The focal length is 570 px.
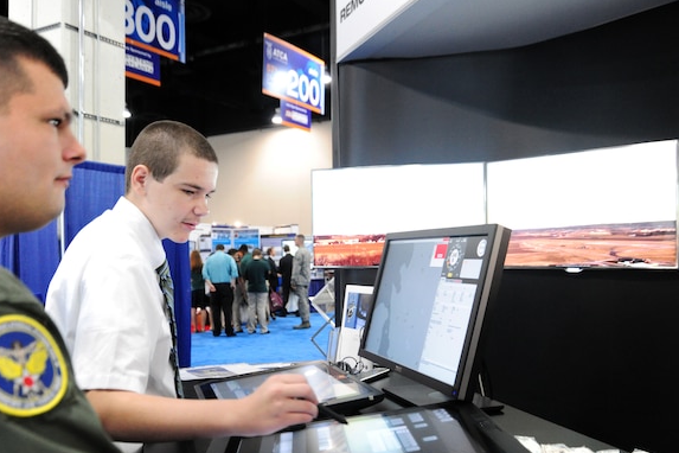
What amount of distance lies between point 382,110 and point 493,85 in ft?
2.15

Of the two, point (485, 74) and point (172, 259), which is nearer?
point (485, 74)

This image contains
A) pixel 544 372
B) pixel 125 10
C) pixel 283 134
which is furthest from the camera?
pixel 283 134

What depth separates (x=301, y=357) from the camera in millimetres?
6599

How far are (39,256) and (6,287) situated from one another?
3.49 meters

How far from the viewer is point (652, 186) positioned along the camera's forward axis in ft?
8.12

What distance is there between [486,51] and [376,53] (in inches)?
25.0

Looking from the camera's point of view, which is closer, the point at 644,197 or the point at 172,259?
the point at 644,197

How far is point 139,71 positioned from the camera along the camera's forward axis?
497 centimetres

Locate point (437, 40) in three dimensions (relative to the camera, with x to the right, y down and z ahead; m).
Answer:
(0.53, -1.00, 3.18)

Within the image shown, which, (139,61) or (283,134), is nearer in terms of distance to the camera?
(139,61)

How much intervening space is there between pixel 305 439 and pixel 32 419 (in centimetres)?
53

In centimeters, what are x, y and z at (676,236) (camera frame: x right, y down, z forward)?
(140, 4, 240)

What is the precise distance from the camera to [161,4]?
17.4 feet

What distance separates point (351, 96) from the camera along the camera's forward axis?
355 cm

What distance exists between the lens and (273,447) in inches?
34.9

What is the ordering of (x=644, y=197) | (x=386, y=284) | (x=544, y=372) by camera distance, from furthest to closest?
1. (x=544, y=372)
2. (x=644, y=197)
3. (x=386, y=284)

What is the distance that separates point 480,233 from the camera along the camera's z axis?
104 cm

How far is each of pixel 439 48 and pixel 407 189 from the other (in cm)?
84

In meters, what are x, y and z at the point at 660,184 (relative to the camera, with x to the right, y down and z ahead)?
(1.36, -0.17, 2.45)

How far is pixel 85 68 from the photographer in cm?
403

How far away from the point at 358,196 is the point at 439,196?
0.45 metres

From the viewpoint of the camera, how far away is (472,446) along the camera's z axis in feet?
2.58
